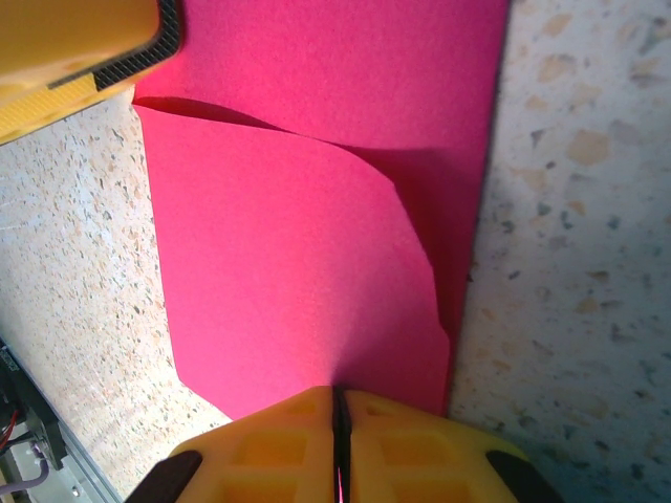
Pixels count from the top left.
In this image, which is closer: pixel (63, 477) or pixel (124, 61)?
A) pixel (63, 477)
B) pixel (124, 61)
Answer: B
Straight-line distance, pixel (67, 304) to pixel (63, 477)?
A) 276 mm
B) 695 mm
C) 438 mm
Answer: A
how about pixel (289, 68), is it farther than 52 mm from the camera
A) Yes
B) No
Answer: A
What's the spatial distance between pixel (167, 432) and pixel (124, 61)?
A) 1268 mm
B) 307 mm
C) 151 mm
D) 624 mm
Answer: C
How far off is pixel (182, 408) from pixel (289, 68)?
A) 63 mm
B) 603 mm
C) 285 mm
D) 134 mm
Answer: D
